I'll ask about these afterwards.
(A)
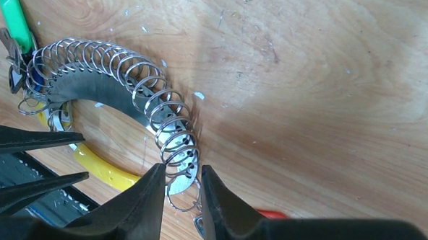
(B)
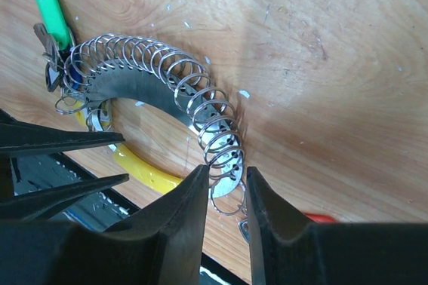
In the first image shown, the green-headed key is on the left.
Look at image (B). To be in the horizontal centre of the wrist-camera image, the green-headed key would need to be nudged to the right.
